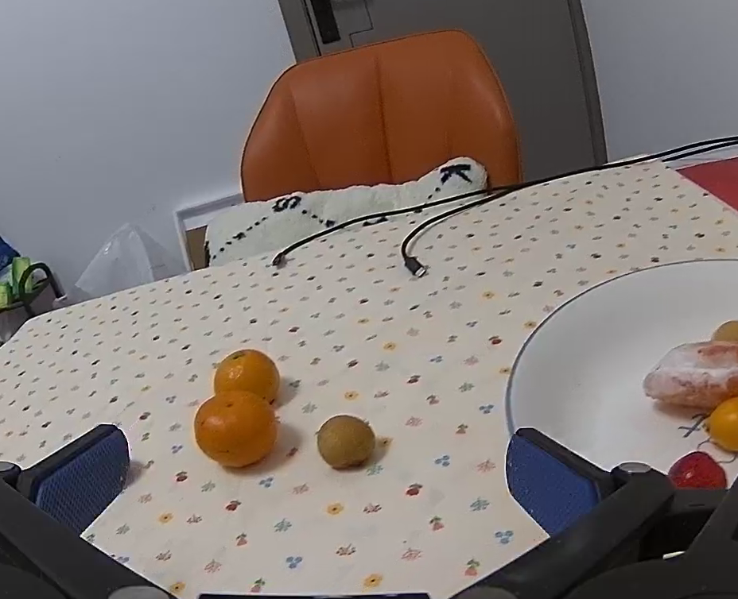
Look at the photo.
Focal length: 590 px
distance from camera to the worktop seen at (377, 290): 46.2 centimeters
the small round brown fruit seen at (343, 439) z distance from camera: 28.2 centimeters
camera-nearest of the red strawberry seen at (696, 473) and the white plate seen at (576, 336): the red strawberry
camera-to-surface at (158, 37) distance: 158.1 centimeters
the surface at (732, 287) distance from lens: 28.3 centimeters
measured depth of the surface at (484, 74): 84.1 centimeters
